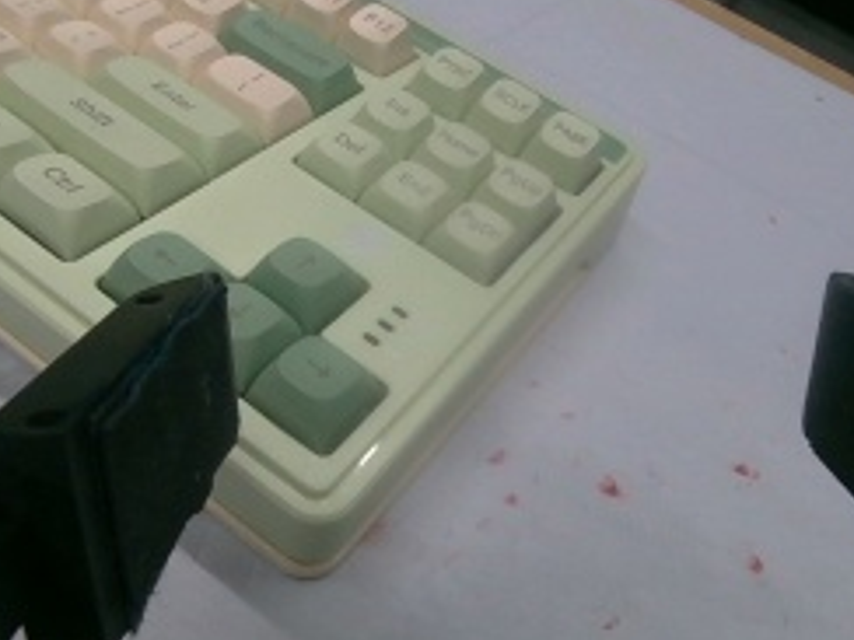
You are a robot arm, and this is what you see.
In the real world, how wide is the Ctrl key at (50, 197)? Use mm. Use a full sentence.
Side to side, the width of the Ctrl key at (50, 197) is about 22 mm.
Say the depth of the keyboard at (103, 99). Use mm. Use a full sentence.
The distance between the lens and the keyboard at (103, 99) is 173 mm.
